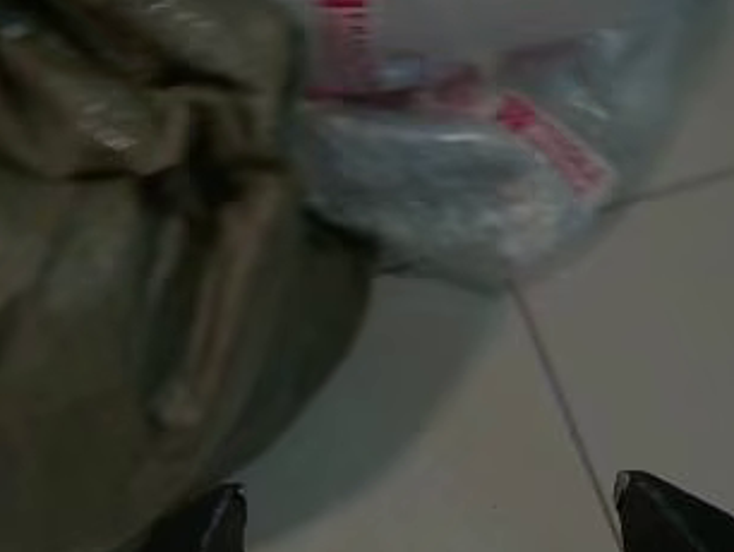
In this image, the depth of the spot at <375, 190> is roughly 68.8 centimeters.
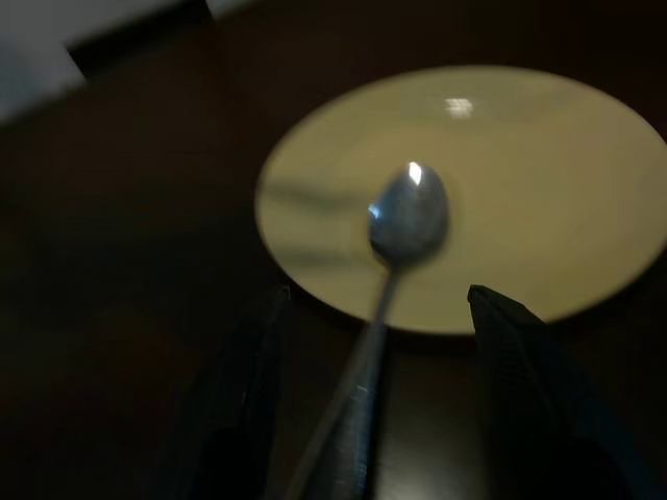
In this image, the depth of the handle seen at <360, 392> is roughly 15.1 centimeters.
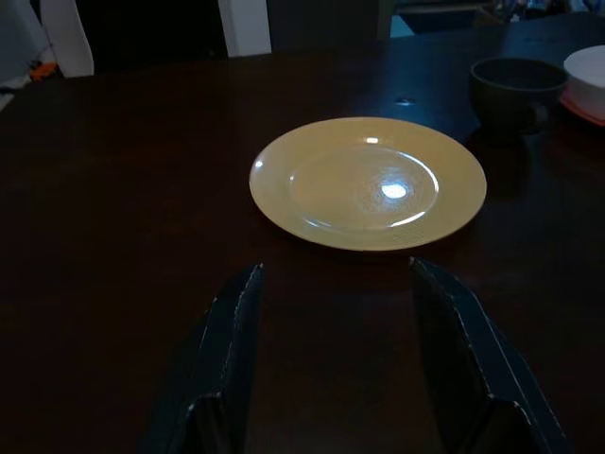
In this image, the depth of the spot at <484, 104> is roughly 38.5 centimeters.
